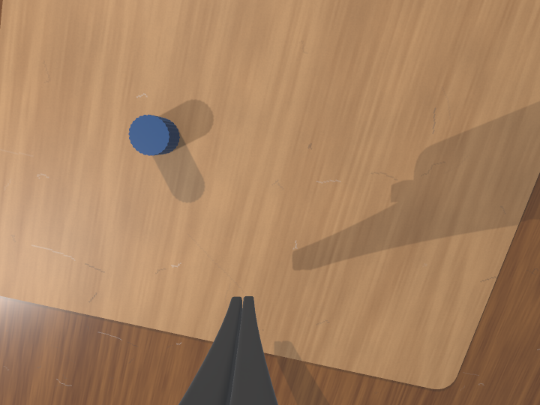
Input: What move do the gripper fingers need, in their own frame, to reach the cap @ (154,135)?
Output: left: 1.6 inches, then up: 3.2 inches, then forward: 0.4 inches
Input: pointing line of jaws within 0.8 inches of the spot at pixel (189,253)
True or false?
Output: false
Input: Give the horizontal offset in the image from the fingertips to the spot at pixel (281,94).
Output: right: 0.8 inches
